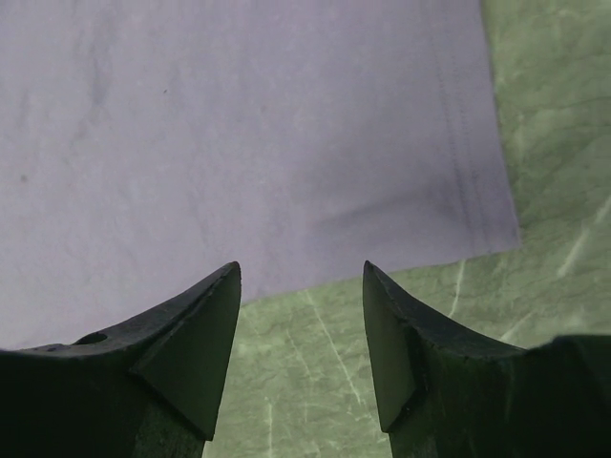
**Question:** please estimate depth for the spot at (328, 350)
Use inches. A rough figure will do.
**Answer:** 9

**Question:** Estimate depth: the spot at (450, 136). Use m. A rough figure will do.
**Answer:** 0.16

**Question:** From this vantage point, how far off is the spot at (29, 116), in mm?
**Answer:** 209

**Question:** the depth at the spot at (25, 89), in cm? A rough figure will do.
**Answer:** 20

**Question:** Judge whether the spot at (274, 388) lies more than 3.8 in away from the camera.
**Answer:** Yes

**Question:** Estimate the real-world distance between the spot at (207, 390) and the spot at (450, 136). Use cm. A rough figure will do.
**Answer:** 14

